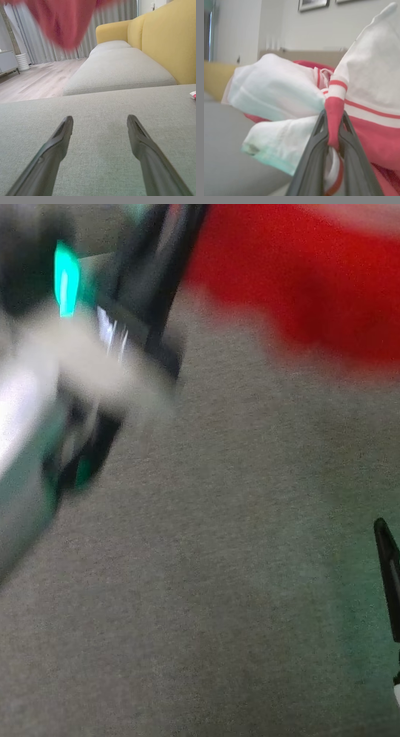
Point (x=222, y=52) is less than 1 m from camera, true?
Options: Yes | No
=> No
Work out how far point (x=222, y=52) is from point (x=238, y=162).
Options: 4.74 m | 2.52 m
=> 2.52 m
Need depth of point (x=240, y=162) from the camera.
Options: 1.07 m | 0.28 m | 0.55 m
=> 0.55 m
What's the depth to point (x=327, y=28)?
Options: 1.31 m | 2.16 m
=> 1.31 m
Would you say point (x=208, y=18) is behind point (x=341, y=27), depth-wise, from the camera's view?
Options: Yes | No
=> Yes
